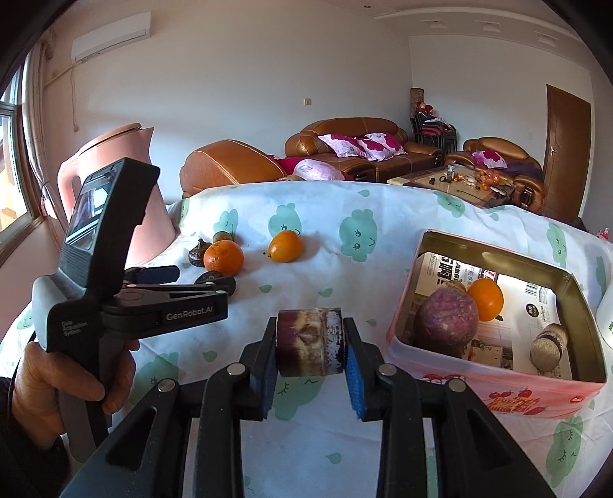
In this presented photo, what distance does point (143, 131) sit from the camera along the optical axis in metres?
0.246

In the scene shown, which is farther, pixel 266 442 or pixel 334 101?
pixel 334 101

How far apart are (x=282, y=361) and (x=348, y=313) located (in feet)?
0.363

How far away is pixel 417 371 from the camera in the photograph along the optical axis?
0.118 meters

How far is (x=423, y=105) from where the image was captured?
3005 mm

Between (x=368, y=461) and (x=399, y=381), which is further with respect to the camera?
(x=368, y=461)

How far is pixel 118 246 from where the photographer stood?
9.3cm

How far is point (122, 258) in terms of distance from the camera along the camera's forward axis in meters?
0.097

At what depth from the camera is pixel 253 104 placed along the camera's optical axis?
198.0 cm

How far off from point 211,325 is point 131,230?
0.124 m

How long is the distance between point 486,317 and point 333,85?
3237mm

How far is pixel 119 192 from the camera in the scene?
0.088 meters

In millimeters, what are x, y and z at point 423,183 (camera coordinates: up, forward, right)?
(575, 1467, 818)

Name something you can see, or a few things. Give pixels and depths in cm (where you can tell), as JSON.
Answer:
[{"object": "purple round fruit", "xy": [446, 319], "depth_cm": 12.9}, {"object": "tin box", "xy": [495, 387]}]

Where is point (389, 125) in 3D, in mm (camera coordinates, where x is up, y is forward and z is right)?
(2057, 2913, 1198)

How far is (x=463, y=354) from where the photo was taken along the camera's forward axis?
0.147 metres

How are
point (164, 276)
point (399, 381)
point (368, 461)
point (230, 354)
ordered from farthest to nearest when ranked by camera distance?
point (164, 276) → point (230, 354) → point (368, 461) → point (399, 381)

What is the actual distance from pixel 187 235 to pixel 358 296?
0.296 metres
